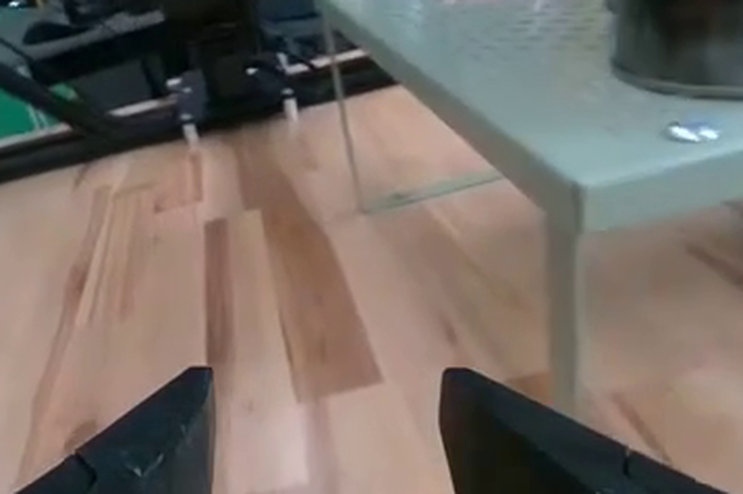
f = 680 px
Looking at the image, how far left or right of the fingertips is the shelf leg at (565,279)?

5.5 cm right

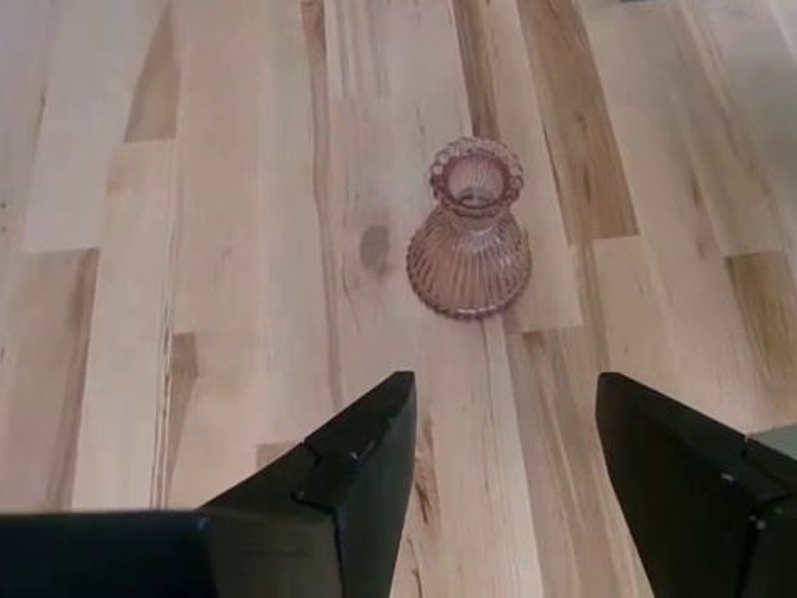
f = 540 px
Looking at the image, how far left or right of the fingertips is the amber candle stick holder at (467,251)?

0.9 cm left

